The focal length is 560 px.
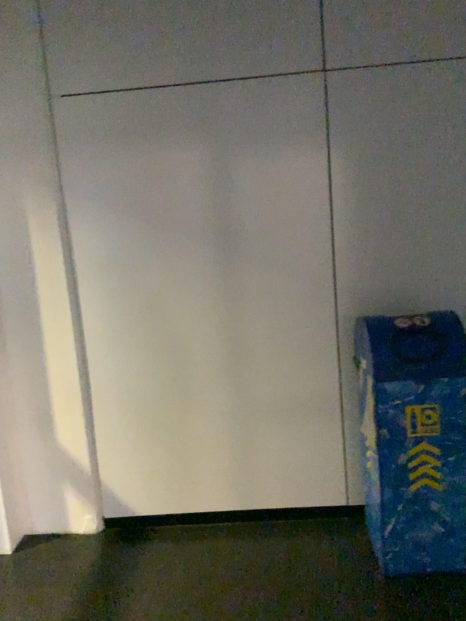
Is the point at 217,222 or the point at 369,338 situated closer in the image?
the point at 369,338

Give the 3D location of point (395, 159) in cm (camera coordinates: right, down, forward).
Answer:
(74, -68, 251)

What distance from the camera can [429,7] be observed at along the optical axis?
2.41 metres

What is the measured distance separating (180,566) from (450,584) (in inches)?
45.2

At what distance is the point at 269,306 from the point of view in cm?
266

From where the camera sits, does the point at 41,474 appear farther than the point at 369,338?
Yes

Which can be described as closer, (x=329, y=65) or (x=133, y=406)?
(x=329, y=65)

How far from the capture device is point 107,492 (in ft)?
9.37

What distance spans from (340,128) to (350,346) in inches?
39.1

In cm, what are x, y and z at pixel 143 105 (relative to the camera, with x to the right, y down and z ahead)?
(-41, -94, 254)

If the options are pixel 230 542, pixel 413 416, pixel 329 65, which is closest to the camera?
pixel 413 416

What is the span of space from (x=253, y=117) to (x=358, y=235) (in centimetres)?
72

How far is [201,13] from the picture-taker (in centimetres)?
246

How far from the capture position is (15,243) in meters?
2.65

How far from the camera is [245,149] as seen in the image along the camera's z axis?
2.55m

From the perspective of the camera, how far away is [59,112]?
2553 mm

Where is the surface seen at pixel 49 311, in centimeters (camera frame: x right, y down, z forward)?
(-88, 1, 269)

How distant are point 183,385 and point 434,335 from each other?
1.21 m

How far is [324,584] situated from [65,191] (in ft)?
6.82

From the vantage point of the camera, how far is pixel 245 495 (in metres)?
2.83

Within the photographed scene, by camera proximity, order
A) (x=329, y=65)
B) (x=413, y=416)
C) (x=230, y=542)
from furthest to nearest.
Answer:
(x=230, y=542) → (x=329, y=65) → (x=413, y=416)

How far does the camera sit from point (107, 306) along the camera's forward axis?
271cm

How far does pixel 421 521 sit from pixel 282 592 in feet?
2.10
